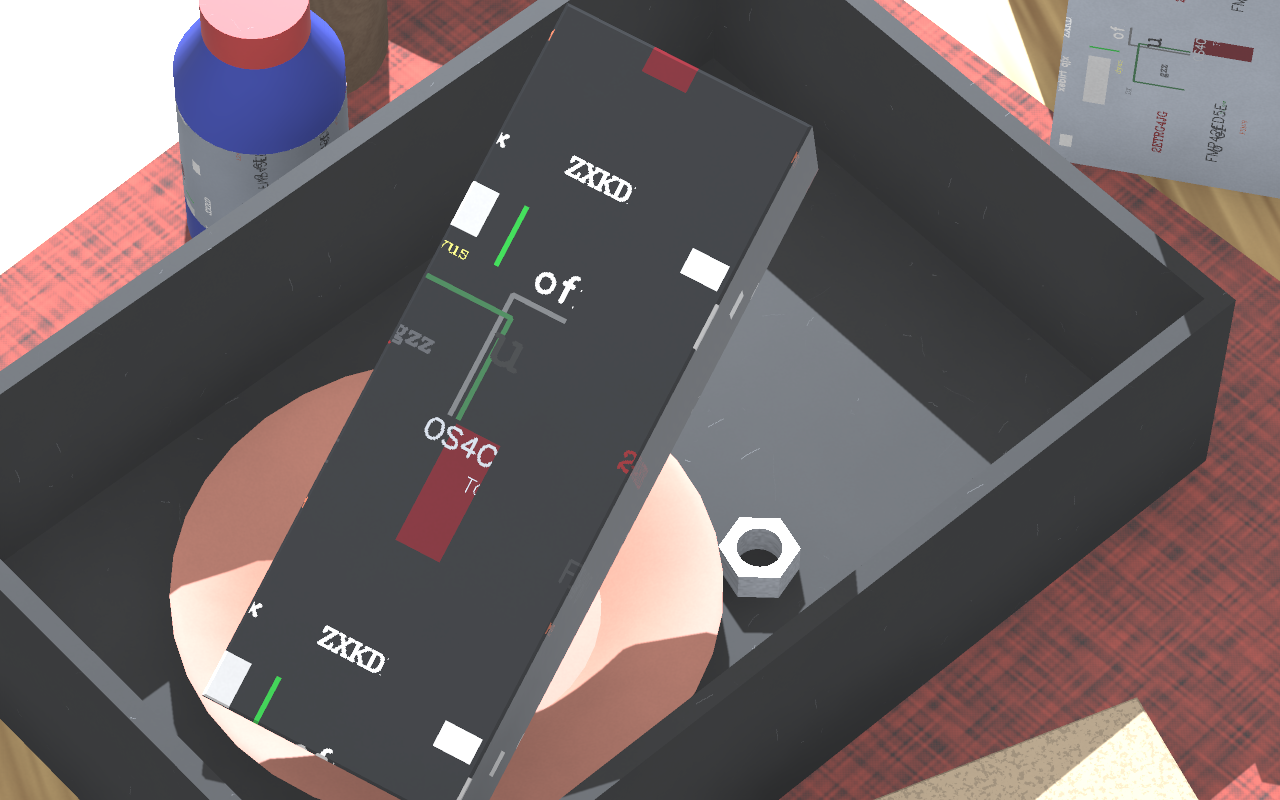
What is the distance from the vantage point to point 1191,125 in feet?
4.735

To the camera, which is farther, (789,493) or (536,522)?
(789,493)

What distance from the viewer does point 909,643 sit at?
4.395 ft

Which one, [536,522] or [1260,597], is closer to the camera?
[536,522]

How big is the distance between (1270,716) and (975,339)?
5.62 inches

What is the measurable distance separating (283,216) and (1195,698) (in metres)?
0.277

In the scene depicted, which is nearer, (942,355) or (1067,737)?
(1067,737)

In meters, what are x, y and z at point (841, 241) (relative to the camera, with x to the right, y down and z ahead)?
(0.057, -0.045, 1.448)

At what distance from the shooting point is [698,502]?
1.377m

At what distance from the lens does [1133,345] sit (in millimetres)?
1392

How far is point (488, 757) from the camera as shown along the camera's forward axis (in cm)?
126.5

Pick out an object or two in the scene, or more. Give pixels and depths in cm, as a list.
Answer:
- box [518,416]: 126.1 cm
- bottle [253,100]: 138.2 cm

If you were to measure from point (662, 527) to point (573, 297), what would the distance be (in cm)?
12.8

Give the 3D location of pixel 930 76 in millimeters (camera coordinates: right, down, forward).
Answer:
(80, -89, 1394)

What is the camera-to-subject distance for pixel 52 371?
52.60 inches

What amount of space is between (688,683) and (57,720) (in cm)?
16.6

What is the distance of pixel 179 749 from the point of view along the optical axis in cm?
126.3

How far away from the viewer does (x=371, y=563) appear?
125.9cm
